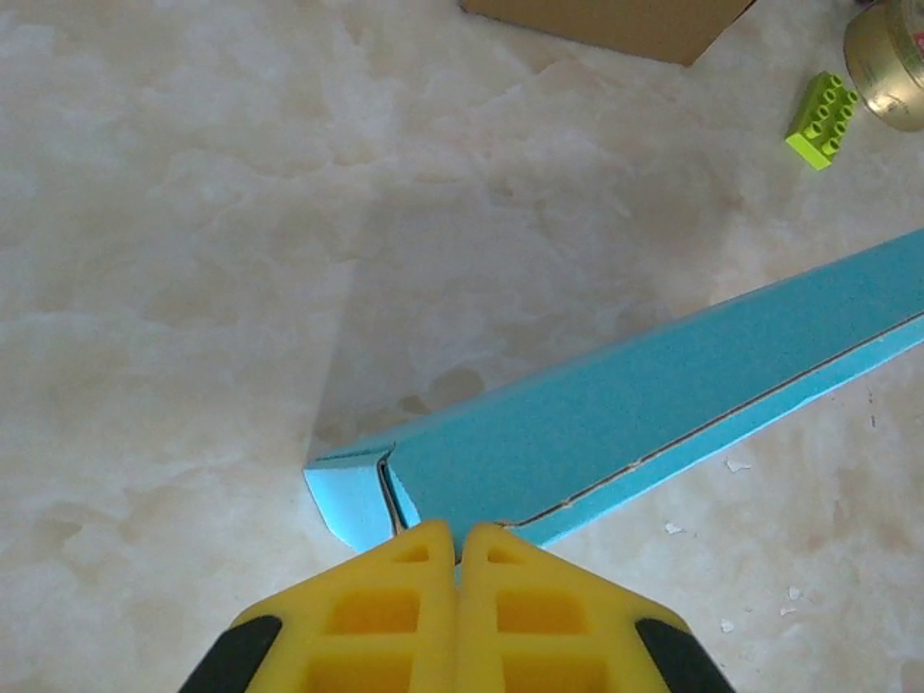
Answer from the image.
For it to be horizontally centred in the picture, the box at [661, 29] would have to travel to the left.
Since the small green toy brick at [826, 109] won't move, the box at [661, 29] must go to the right in the image to meet it.
